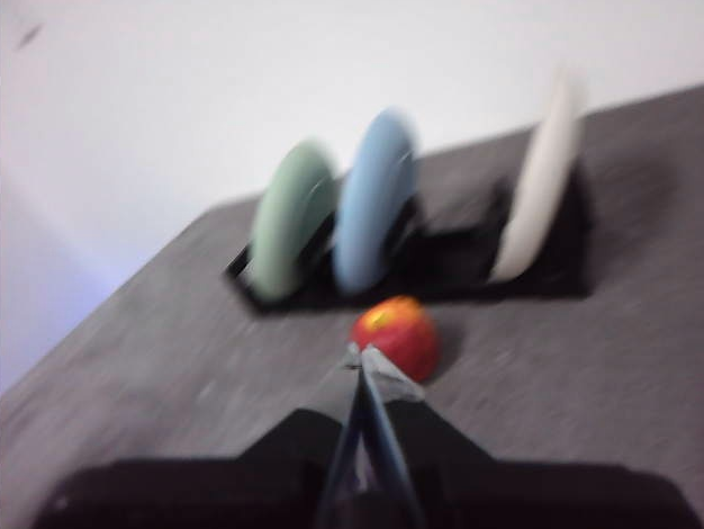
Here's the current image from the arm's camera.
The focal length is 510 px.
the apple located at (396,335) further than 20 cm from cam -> yes
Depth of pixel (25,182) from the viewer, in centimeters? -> 128 cm
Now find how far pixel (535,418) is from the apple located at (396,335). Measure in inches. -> 5 in
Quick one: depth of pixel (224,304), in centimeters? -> 73 cm
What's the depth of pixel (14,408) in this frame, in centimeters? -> 74 cm
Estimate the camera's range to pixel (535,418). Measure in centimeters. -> 36 cm
